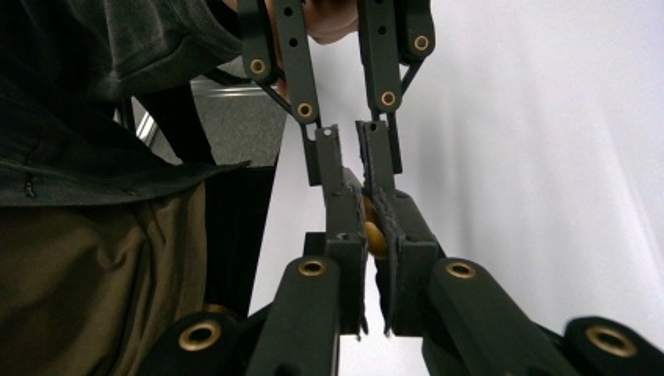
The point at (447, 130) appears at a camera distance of 29.1 cm.
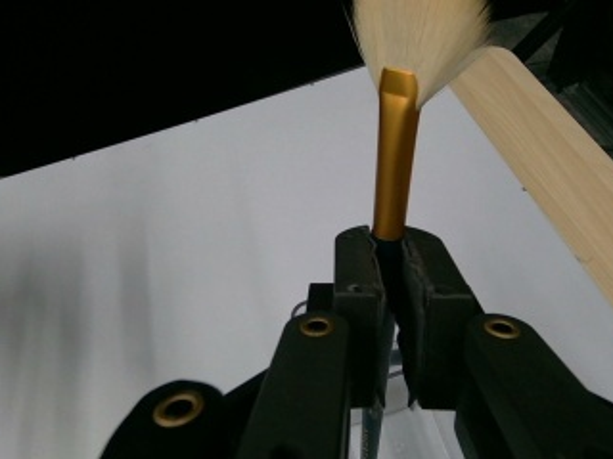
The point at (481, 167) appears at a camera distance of 34.0 cm.
